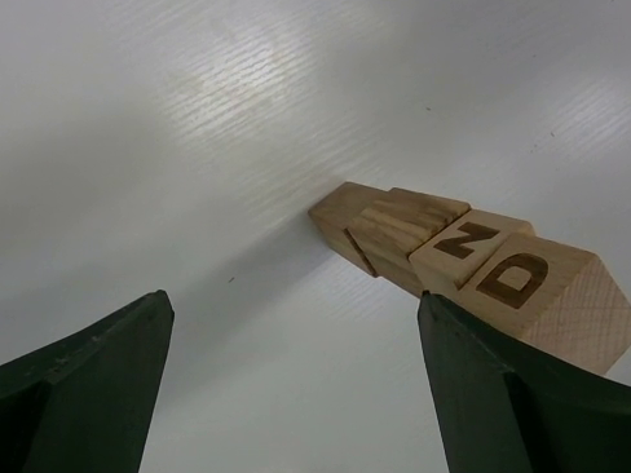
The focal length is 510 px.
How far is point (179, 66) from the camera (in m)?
0.25
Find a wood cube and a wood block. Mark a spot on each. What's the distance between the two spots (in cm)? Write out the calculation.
Wood cube: pixel (401, 220), depth: about 19.4 cm
Wood block: pixel (545, 291), depth: about 12.2 cm
Offset across the image: about 3.0 cm
Depth offset = 19.4 - 12.2 = 7.2 cm
Total distance = sqrt(offset across the image^2 + depth offset^2) = sqrt(3.0^2 + 7.2^2) = 7.8 cm
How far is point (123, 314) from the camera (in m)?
0.12
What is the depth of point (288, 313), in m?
0.29
